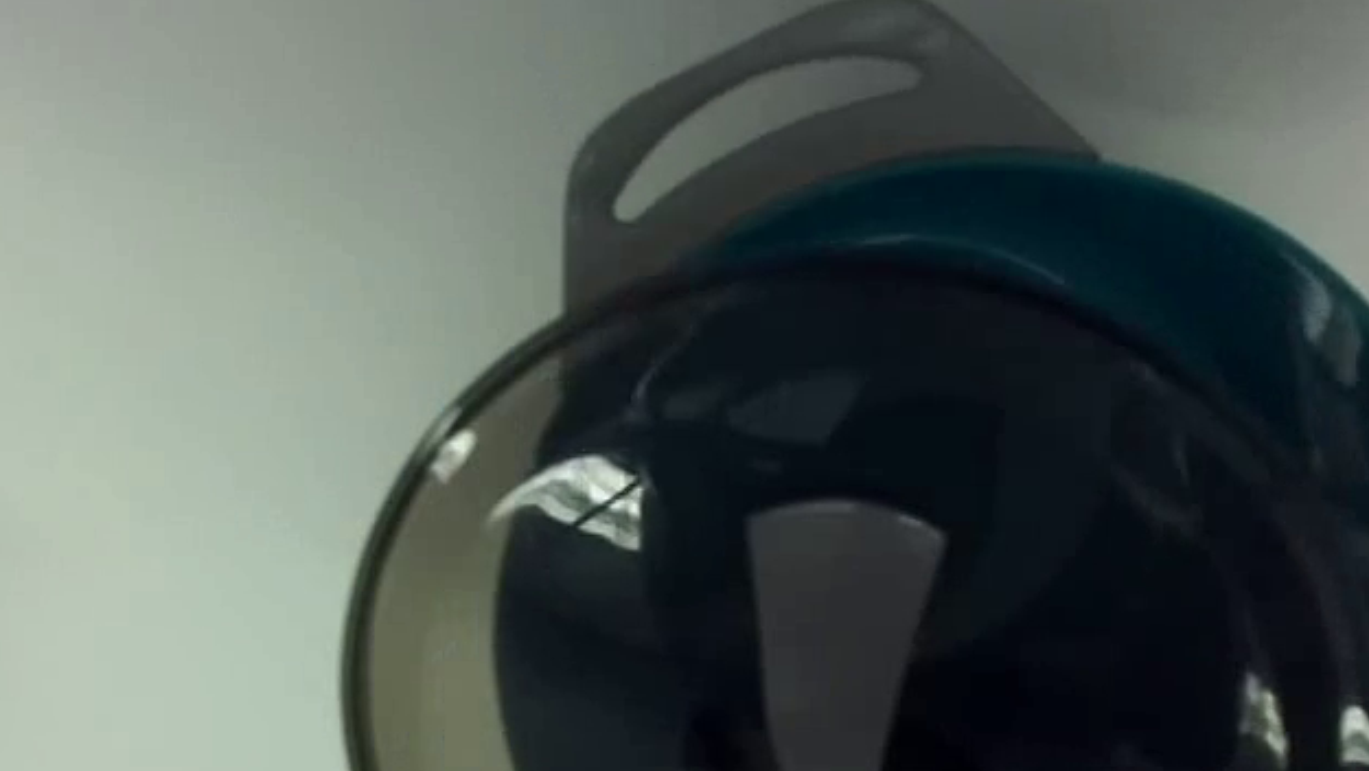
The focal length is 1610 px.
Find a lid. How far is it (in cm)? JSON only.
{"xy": [831, 524], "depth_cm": 16.8}
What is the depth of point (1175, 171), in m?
0.249
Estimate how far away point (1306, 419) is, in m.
0.176
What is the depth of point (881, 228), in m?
0.180
